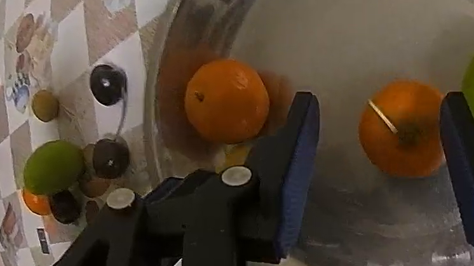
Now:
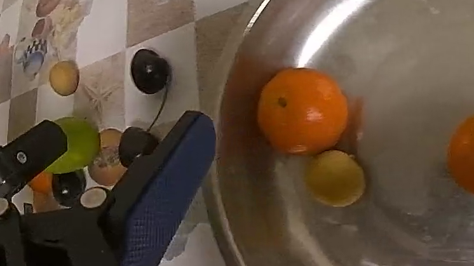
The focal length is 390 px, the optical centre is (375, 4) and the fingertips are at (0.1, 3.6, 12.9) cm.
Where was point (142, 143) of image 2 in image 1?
[109, 153]
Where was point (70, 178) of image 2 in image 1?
[64, 195]
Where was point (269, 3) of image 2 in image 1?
[181, 3]
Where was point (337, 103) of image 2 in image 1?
[256, 89]
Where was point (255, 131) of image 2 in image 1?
[188, 125]
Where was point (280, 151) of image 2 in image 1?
[212, 142]
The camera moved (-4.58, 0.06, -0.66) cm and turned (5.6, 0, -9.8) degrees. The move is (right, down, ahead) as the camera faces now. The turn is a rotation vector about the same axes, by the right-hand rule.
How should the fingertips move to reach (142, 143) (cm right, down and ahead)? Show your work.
Match in image 1: (109, 153)
Lens distortion: too large to triangulate
Depth by eye ≈ 18.6 cm
Right of the camera ≈ -13.5 cm
Down from the camera ≈ 8.1 cm
Offset = (right, down, depth) − fingertips = (-13.5, 8.1, 18.6) − (0.1, 3.6, 12.9) = (-13.6, 4.5, 5.7) cm
Between the fingers? no
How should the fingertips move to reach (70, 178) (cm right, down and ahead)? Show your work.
Match in image 1: (64, 195)
Lens distortion: too large to triangulate
Depth by eye ≈ 18.4 cm
Right of the camera ≈ -20.8 cm
Down from the camera ≈ 11.8 cm
Offset = (right, down, depth) − fingertips = (-20.8, 11.8, 18.4) − (0.1, 3.6, 12.9) = (-20.9, 8.2, 5.5) cm
Between the fingers? no
